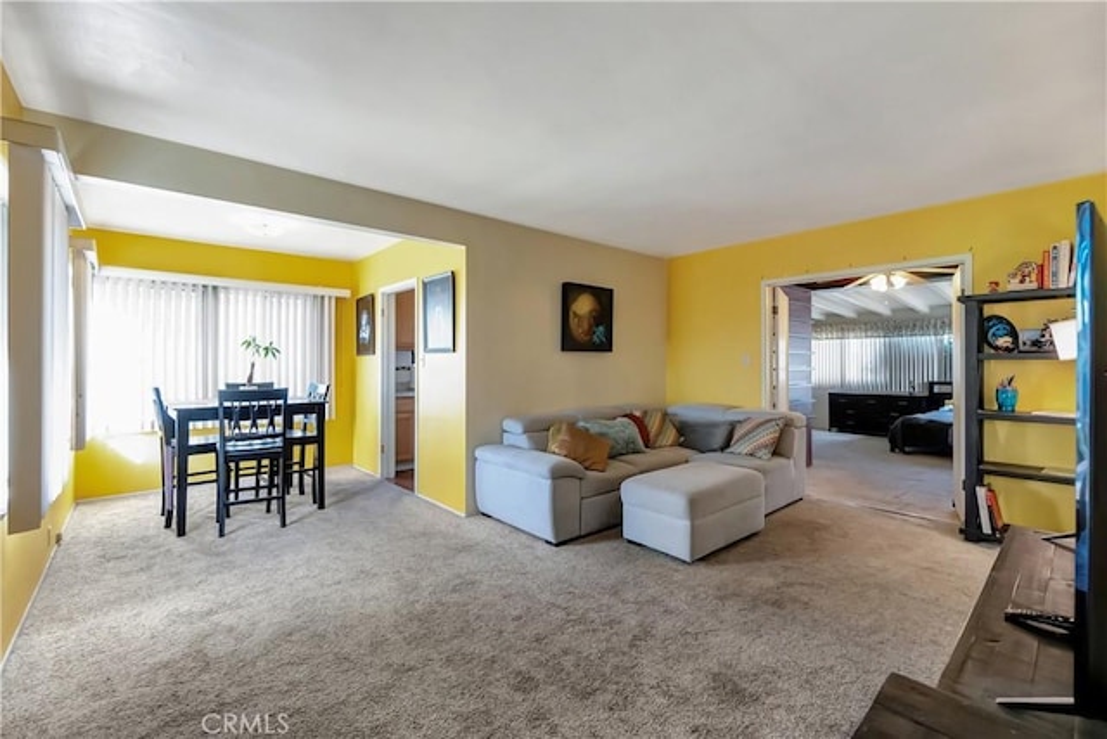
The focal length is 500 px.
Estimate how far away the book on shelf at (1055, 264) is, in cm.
308.2
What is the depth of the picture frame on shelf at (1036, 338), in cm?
328.6
